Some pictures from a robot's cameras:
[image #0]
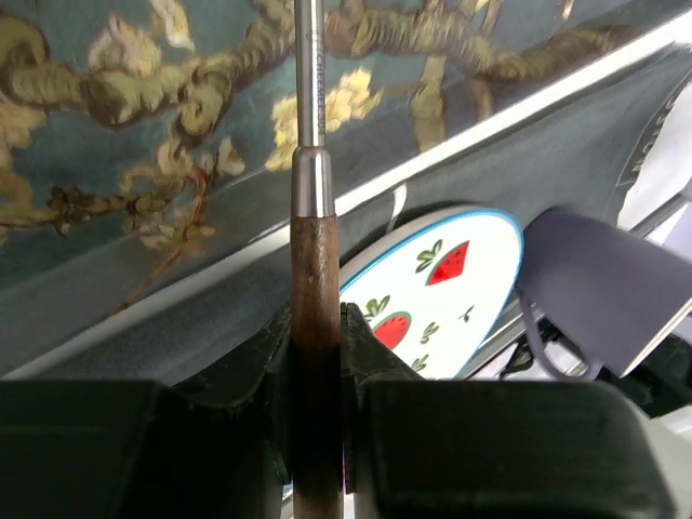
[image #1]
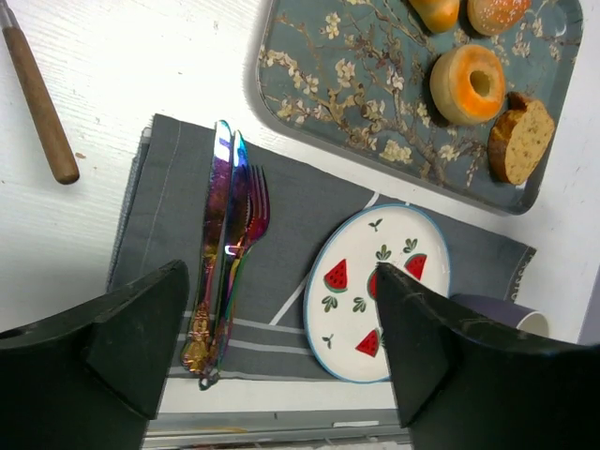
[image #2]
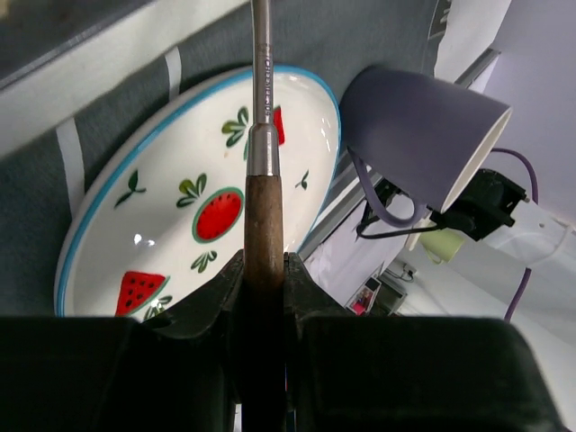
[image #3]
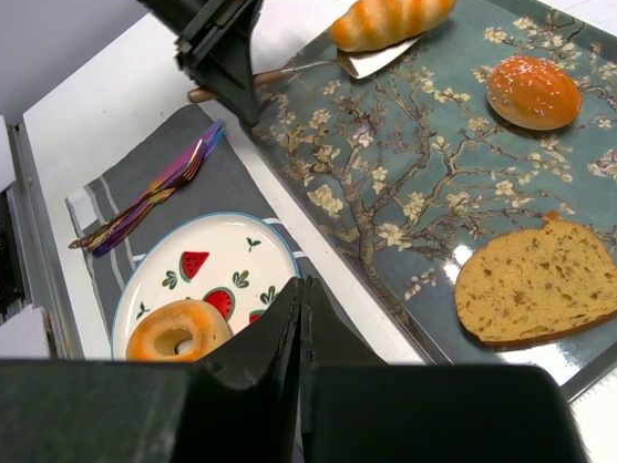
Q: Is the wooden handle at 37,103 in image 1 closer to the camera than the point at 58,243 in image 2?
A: no
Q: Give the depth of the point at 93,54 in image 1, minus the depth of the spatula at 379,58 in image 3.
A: -20.4 cm
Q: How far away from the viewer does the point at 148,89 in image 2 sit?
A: 13.4 cm
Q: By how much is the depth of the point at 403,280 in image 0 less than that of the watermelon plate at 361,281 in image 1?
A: 18.4 cm
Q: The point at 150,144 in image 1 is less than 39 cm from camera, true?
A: yes
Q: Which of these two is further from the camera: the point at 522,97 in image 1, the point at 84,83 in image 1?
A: the point at 522,97 in image 1
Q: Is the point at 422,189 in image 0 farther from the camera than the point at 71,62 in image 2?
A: yes
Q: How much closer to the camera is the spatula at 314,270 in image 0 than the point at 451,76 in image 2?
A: 36.2 cm
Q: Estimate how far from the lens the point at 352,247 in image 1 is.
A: 39.4 cm
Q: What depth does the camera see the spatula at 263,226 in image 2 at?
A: 10.4 cm
